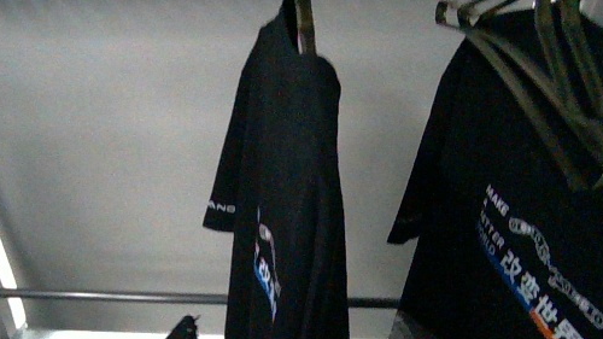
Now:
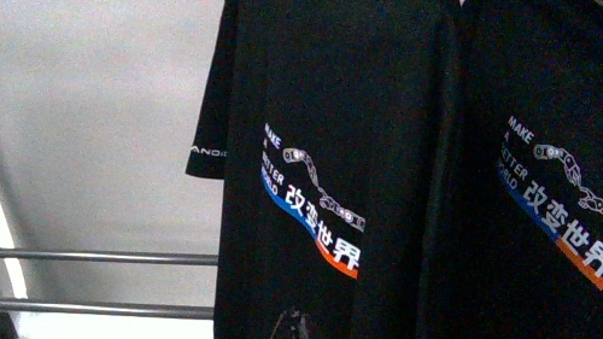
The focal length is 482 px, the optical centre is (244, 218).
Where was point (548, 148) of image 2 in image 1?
[521, 224]
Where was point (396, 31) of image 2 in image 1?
moved
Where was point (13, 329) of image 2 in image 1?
out of view
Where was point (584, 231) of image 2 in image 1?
[553, 307]
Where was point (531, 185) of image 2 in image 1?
[507, 254]
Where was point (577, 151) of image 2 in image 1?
[545, 232]
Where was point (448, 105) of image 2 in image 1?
moved
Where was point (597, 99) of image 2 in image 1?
[562, 191]
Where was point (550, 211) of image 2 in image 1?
[524, 283]
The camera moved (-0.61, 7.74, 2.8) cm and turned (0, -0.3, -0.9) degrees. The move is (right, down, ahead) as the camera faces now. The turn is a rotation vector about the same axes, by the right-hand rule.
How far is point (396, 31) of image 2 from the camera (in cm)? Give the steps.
Same point in image 1: it moved, so can't triangulate
Depth by eye ≈ 31.9 cm
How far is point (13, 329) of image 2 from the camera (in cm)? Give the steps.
Same point in image 1: out of view, so can't triangulate
Depth by eye ≈ 135.4 cm
